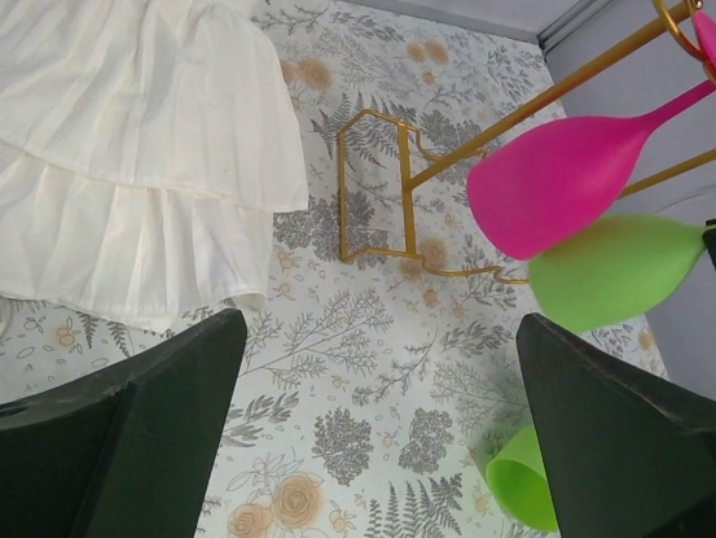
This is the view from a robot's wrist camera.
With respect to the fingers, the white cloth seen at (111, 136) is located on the left.
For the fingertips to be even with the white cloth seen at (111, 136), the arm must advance 223 millimetres.
